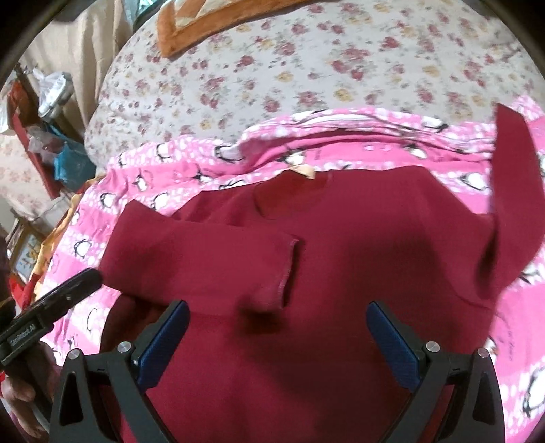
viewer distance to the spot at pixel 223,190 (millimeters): 308
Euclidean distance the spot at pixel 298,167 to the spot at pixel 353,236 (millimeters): 126
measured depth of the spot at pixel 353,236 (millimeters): 178
